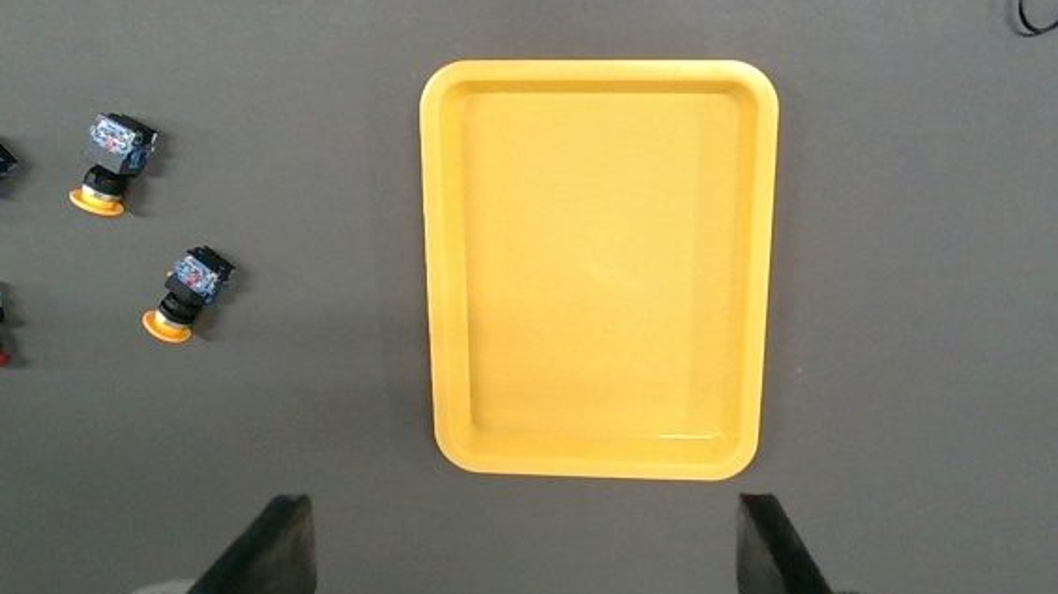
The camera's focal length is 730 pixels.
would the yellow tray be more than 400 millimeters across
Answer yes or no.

No.

